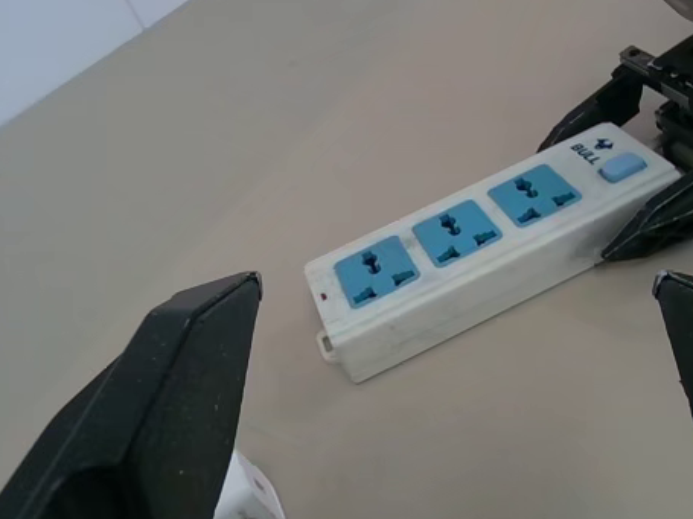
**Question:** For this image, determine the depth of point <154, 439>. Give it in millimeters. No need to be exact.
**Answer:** about 65 mm

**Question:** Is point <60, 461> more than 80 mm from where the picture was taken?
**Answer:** no

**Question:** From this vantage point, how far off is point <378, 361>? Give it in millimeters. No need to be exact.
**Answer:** about 271 mm

